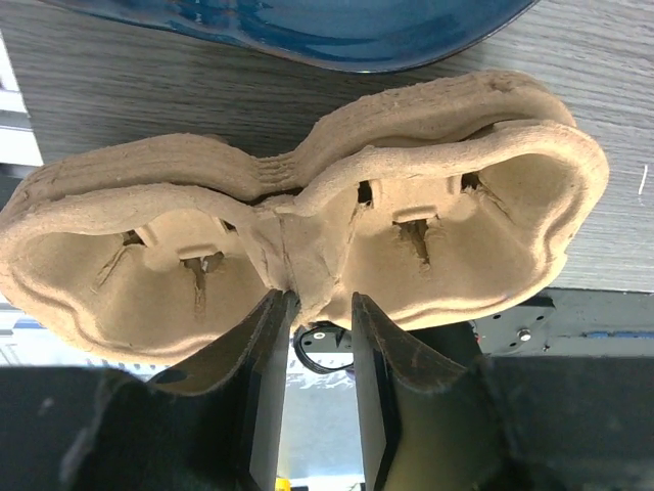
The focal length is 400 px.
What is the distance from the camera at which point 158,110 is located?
169 mm

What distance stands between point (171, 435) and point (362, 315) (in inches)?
3.01

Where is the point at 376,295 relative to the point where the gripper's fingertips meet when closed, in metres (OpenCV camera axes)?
(0.025, 0.003, 0.032)

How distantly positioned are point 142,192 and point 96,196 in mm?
14

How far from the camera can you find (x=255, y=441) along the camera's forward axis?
0.241 ft

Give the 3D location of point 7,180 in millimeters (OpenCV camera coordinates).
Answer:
(-166, -35, 206)

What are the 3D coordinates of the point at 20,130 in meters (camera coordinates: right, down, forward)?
(-0.145, -0.055, 0.187)

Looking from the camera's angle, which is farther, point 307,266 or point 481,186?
point 481,186

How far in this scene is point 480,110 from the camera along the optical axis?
4.56 inches

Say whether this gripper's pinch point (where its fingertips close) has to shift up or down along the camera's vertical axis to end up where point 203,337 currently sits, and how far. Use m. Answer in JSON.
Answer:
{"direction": "down", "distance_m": 0.019}

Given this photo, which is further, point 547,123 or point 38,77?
point 38,77

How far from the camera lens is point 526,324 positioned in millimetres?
329

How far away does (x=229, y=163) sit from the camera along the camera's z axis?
0.415ft

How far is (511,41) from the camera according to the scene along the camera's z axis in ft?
0.539

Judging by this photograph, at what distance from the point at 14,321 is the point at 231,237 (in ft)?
0.615

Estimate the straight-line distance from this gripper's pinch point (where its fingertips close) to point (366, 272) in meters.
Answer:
0.042

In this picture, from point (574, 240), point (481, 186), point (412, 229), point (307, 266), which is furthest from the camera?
point (574, 240)

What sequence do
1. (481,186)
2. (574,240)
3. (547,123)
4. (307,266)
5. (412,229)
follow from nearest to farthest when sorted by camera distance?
(547,123) → (307,266) → (481,186) → (412,229) → (574,240)

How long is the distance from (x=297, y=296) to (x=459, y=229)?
85 millimetres

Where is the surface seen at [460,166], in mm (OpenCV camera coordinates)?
(38, -23, 114)

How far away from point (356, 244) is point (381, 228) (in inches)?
0.56

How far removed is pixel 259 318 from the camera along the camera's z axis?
0.110m

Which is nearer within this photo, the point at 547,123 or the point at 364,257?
the point at 547,123

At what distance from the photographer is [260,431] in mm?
78

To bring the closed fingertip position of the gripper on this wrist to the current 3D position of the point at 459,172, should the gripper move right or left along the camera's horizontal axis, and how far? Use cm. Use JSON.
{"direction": "right", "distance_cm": 4.2}

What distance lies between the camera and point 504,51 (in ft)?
0.547

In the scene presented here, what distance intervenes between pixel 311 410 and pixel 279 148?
31.6cm
